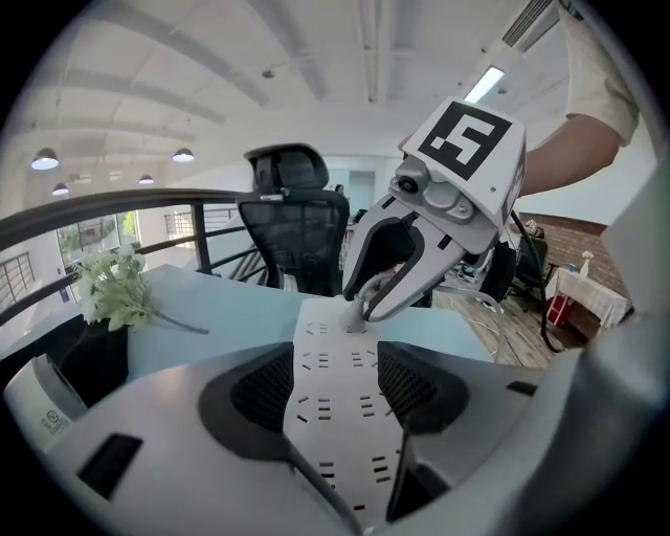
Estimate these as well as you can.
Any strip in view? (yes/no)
yes
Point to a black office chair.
297,226
